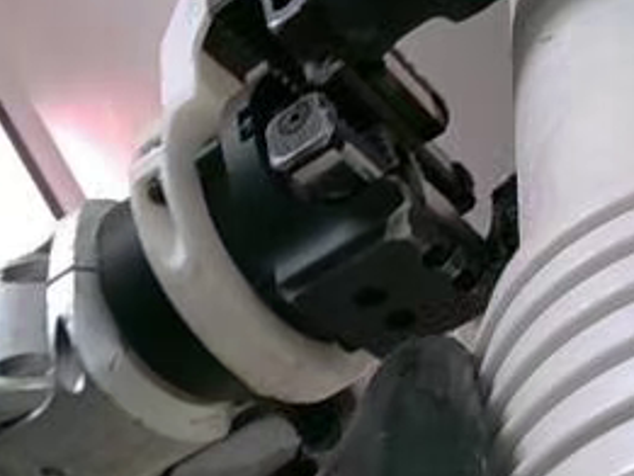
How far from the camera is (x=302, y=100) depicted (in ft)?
0.50

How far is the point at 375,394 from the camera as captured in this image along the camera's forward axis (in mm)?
70

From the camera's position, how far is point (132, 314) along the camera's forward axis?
0.18m

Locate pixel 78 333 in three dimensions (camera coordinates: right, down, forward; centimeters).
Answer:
(-4.3, 1.7, 18.1)

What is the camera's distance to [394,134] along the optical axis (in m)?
0.17

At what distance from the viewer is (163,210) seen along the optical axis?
6.89 inches

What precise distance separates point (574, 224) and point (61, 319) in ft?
0.43

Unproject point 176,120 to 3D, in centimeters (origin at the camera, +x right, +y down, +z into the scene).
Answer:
(-2.4, -2.0, 17.4)

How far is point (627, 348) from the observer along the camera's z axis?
6.6cm

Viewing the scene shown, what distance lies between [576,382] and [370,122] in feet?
0.33

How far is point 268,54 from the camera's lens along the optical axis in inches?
6.67

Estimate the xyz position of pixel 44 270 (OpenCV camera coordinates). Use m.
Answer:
(-0.054, 0.007, 0.200)

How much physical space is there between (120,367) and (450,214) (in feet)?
0.22

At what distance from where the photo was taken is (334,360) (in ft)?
0.58

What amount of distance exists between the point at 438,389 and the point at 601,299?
0.045 feet

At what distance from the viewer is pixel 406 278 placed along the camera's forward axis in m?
0.16
